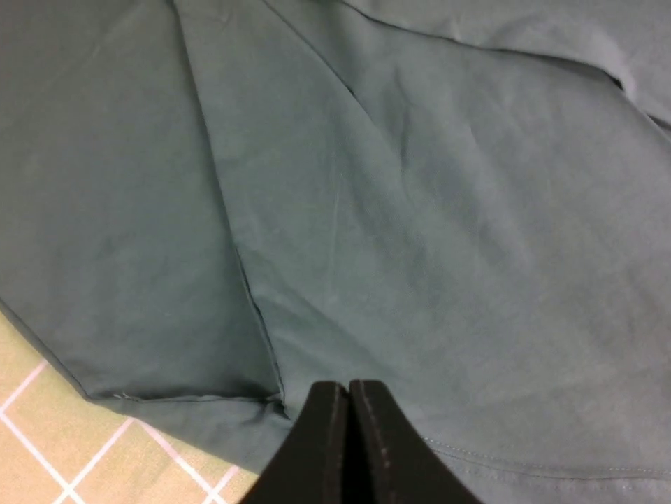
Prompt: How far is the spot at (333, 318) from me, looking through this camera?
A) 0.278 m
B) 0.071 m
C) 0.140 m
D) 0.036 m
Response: A

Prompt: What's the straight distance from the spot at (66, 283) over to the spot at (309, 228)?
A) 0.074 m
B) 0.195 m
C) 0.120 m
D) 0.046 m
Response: C

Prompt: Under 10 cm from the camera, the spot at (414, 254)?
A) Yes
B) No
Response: B

